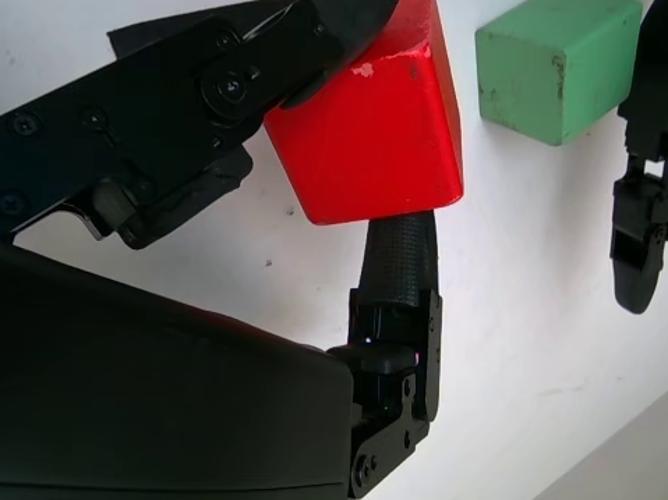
Any idea how far the surface at [276, 195] is from the surface at [558, 240]? About 9.7 inches
How far is the green block at [558, 60] from the surface at [598, 159]? About 6.9 inches
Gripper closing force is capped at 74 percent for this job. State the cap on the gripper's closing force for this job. The gripper's closing force is capped at 74 percent.
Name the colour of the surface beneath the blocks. The surface is white or very light grey.
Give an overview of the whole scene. A black robotic gripper has a red block between its fingers above a pale surface. A green block sits nearby at the upper right, with more black mechanical parts along the right edge.
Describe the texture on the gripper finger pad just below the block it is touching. The pad has a fine, grid-like textured surface.
